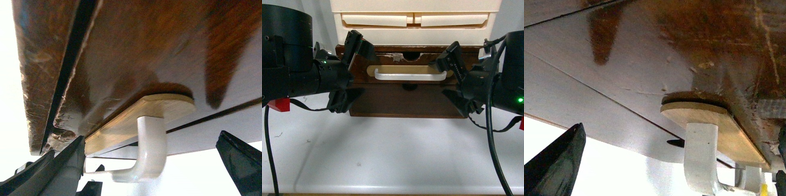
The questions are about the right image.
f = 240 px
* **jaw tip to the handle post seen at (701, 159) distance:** 1.9 cm.
